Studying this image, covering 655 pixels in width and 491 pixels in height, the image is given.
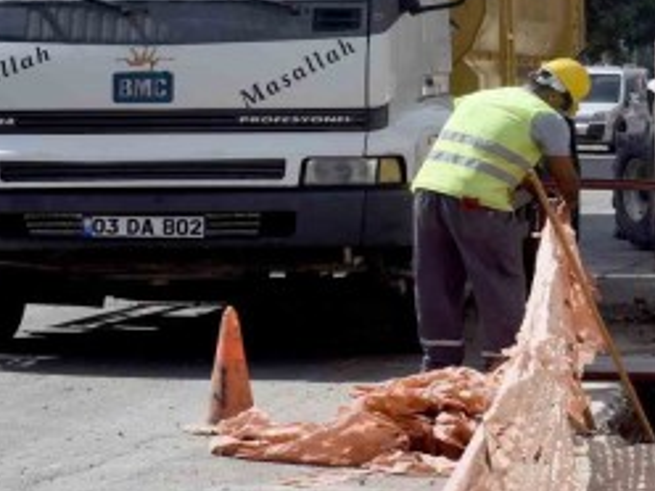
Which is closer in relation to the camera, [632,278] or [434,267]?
[434,267]

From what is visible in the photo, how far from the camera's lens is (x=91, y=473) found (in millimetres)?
10181

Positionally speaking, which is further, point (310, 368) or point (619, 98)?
point (619, 98)

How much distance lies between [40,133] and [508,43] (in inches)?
169

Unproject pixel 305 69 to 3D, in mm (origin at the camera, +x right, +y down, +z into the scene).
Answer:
(-112, -875, 13341)

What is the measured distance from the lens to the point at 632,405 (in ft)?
39.6

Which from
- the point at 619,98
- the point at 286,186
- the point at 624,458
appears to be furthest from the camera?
the point at 619,98

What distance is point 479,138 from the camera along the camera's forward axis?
11.7 meters

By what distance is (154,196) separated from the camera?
1333 cm

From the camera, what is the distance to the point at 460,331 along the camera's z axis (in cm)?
1201

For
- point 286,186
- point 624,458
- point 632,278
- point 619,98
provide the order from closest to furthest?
point 624,458, point 286,186, point 632,278, point 619,98

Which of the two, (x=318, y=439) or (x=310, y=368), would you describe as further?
(x=310, y=368)

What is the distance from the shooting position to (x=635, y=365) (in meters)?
12.6

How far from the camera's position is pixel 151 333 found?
51.7ft

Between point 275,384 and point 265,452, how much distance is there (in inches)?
101

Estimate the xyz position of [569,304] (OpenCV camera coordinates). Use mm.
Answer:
(972, 240, 10742)

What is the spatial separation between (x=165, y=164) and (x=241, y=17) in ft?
2.77

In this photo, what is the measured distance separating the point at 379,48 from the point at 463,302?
6.01ft

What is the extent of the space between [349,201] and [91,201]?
4.28 ft

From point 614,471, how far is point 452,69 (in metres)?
5.61

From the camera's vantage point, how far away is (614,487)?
972cm

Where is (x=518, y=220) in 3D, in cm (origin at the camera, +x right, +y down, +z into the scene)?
(86, -11, 1204)

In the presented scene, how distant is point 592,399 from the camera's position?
39.8 feet
